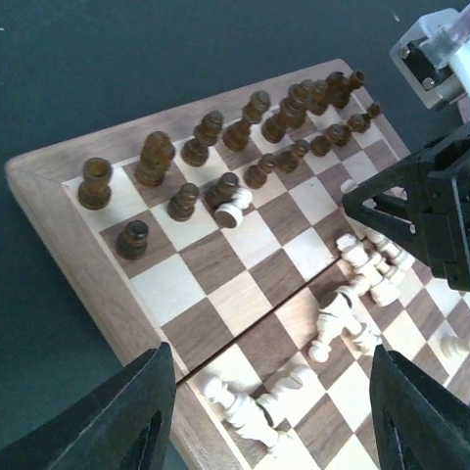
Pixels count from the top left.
Q1. I need the offset from my fingertips to the dark brown chessmen near (x=158, y=158) along my own left/right, up/down and forward/back axes.
A1. 6.2cm to the left; 2.2cm up; 12.5cm forward

